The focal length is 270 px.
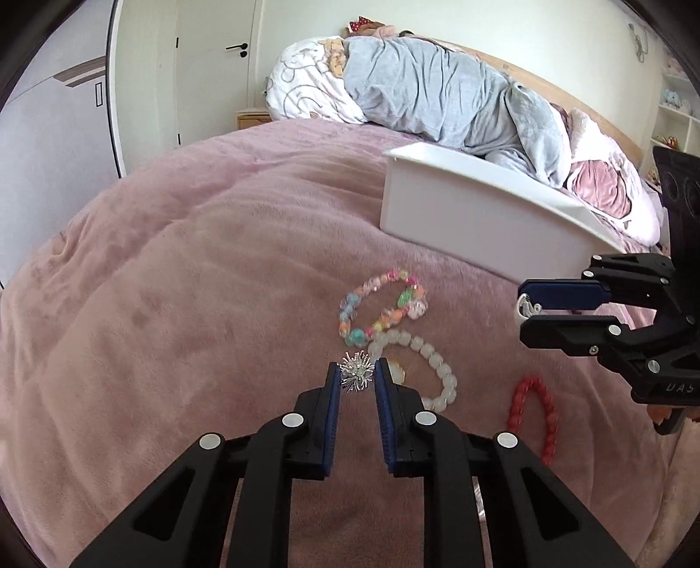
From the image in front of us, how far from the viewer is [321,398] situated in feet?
0.306

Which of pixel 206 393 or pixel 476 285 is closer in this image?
pixel 206 393

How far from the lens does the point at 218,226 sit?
245mm

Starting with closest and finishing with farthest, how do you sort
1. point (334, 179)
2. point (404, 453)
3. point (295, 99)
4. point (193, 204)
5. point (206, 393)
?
1. point (404, 453)
2. point (206, 393)
3. point (193, 204)
4. point (334, 179)
5. point (295, 99)

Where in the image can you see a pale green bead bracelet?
(431, 372)

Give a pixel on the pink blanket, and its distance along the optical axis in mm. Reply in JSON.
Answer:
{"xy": [175, 306], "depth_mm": 172}

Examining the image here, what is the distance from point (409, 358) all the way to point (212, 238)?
208 mm

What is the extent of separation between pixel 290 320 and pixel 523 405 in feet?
0.619

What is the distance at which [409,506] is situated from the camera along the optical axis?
4.52 inches

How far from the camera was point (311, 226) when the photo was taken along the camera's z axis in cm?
26.9

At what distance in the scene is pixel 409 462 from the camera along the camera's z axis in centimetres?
6.6

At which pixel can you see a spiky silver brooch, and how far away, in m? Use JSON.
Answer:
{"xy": [357, 377], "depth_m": 0.123}

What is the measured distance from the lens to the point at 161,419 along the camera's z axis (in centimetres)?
11.7

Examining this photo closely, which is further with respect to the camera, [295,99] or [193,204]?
[295,99]

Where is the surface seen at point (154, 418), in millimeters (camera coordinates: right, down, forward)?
(-117, 69, 116)

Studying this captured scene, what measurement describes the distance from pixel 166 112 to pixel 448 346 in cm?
262.6

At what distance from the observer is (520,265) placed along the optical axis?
9.95 inches

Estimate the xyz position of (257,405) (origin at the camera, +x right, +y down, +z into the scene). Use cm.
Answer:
(-5.4, 6.0, 14.0)

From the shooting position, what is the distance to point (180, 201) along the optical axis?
26.1 cm

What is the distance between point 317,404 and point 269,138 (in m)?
0.563

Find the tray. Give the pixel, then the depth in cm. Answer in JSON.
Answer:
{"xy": [481, 219], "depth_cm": 24.4}
